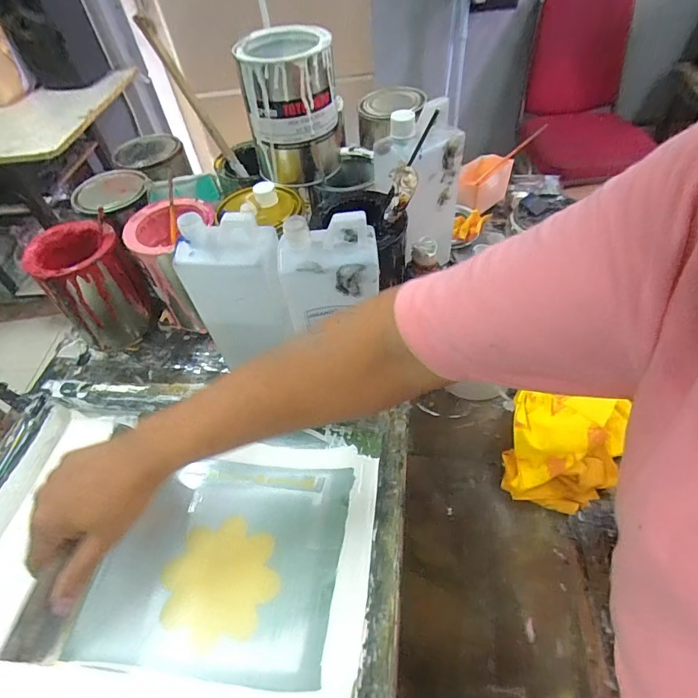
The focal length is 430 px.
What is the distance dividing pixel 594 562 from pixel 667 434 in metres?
0.241

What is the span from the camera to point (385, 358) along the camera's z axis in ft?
1.036

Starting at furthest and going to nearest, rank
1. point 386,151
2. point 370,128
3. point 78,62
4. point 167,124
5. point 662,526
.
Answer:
1. point 167,124
2. point 78,62
3. point 370,128
4. point 386,151
5. point 662,526

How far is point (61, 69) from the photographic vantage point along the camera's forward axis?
1.461 meters

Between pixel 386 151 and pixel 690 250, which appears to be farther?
pixel 386 151

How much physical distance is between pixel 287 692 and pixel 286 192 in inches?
19.97

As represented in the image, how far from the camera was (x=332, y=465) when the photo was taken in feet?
1.527

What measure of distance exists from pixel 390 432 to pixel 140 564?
278mm

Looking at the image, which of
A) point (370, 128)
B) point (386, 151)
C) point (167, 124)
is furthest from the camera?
point (167, 124)

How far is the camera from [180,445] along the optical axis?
0.333m

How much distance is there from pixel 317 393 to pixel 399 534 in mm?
152

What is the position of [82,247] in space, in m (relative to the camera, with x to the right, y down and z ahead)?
(-0.345, -0.131, 0.551)

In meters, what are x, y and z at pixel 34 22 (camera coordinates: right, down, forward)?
(-0.982, -1.018, 1.341)

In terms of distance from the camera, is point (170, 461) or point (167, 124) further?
point (167, 124)

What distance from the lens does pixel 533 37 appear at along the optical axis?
211.1 cm

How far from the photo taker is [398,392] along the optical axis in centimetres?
33.2

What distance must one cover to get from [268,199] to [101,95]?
1.418 metres

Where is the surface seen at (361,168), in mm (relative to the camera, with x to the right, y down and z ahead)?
(17, -256, 613)

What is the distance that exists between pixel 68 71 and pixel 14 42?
154 millimetres

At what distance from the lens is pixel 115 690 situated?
1.155ft

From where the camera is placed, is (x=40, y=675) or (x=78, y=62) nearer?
(x=40, y=675)

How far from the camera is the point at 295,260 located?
15.34 inches

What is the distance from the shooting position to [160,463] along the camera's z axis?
13.22 inches
